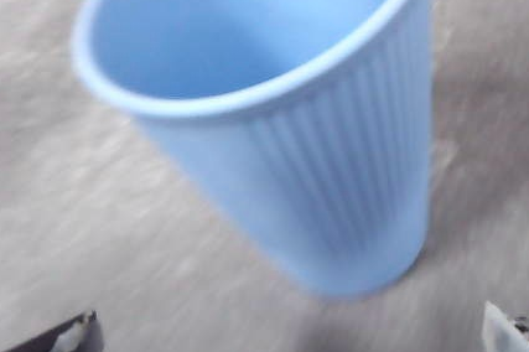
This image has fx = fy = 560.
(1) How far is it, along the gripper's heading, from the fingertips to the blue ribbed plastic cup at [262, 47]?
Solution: 7.1 centimetres.
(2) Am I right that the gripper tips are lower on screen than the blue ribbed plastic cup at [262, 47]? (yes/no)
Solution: Yes.
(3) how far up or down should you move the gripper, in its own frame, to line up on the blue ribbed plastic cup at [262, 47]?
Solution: Up 5.9 centimetres.
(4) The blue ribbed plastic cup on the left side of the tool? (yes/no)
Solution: Yes.
